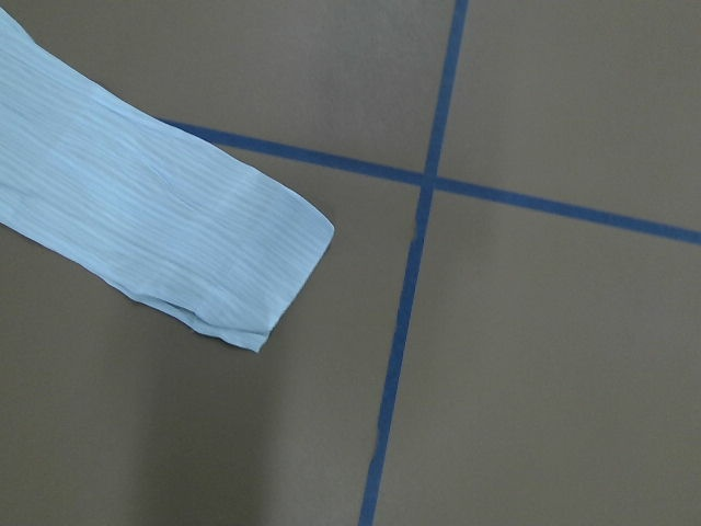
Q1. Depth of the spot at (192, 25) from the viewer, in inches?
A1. 14.9 in

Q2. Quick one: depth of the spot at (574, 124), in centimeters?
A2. 38.9 cm

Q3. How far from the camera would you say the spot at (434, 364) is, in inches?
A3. 14.5 in

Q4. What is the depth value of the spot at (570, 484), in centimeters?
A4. 36.9 cm

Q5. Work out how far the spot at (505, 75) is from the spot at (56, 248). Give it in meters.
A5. 0.354 m

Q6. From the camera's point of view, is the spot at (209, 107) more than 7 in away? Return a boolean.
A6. True

